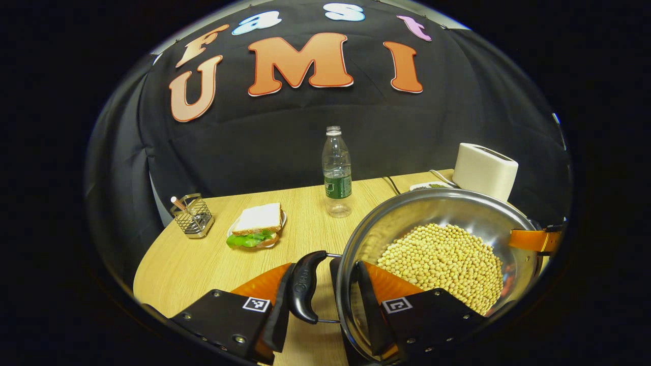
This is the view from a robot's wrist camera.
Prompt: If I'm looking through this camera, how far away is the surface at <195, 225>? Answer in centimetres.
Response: The depth is 32.9 centimetres.

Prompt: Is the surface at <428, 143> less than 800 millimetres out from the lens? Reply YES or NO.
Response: YES

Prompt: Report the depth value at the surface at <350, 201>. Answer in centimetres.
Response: I'd say 37.3 centimetres.

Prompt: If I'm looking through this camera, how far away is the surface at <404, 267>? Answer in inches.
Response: Somewhere near 5.5 inches.

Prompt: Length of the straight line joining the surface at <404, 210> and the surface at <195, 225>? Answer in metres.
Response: It's about 0.486 metres.

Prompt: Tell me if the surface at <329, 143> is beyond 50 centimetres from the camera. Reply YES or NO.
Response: NO

